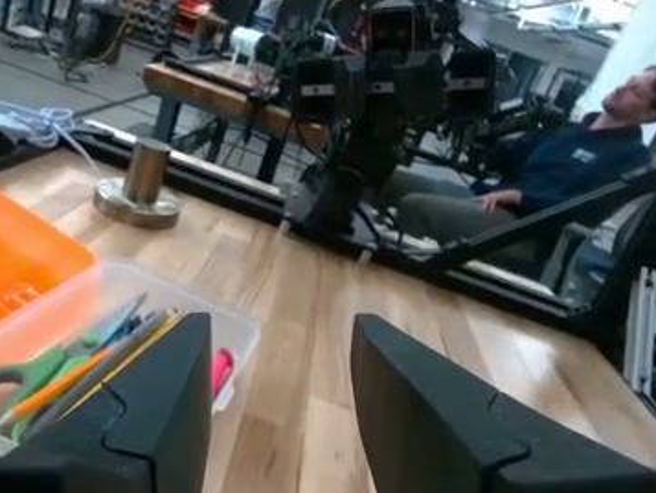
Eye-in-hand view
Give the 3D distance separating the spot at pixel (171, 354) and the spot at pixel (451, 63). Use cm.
Roughly 53.9 centimeters.
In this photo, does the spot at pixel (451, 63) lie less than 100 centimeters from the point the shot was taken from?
Yep.
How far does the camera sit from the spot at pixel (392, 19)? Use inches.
Roughly 23.3 inches.
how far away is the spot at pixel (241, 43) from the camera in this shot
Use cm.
Roughly 250.9 centimeters.
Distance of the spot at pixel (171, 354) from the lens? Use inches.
Roughly 3.3 inches.
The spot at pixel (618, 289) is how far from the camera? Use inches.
Roughly 30.9 inches.
